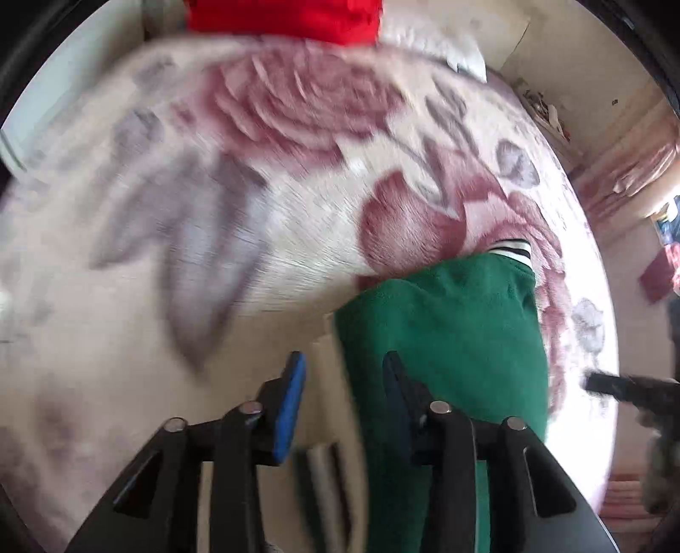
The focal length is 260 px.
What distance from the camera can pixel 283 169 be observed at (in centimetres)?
30.4

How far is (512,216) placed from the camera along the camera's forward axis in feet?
1.279

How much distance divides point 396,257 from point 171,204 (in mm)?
277

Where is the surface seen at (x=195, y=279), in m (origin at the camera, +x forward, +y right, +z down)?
(0.232, -0.145, -0.011)

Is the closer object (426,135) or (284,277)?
(284,277)

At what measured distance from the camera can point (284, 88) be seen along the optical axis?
0.381 m

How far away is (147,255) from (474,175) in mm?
525

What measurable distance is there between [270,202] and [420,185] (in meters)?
0.220

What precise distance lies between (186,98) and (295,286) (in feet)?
1.437

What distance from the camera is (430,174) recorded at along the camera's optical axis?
0.370 metres

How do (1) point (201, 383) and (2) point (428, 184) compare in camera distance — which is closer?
(1) point (201, 383)

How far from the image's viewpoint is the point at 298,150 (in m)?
0.322

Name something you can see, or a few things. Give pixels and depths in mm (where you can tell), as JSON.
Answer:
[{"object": "green garment", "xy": [446, 323]}, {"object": "floral blanket", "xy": [169, 238], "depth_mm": 239}, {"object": "red cloth", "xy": [284, 18]}]

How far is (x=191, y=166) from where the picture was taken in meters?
0.276

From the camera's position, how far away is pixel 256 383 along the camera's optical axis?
0.704 feet

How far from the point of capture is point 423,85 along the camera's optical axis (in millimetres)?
517

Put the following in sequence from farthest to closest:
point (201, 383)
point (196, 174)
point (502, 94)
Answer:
point (502, 94) > point (196, 174) > point (201, 383)

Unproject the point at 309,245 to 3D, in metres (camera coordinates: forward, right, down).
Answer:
(0.273, -0.032, -0.047)
